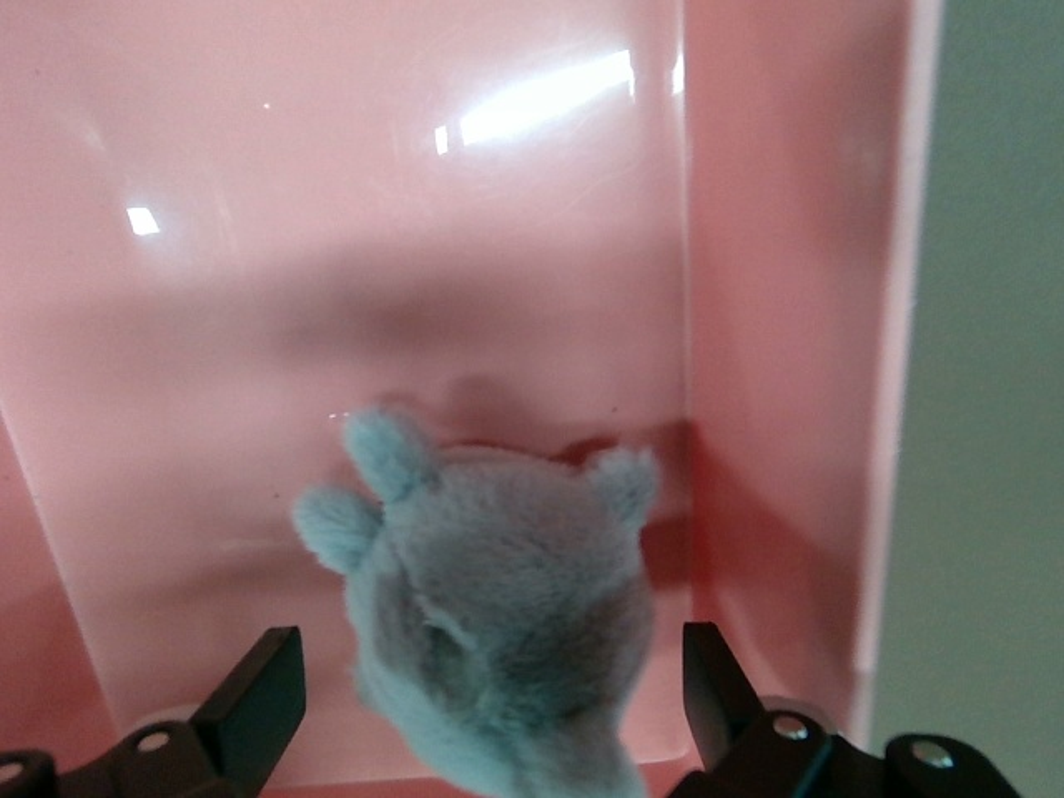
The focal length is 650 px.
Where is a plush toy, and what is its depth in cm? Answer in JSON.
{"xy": [501, 610], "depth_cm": 14.7}
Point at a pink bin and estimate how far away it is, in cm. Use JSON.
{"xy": [549, 225], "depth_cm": 18.2}
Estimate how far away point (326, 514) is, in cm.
17.0
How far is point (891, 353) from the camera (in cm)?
9.9
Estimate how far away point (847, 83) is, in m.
0.10
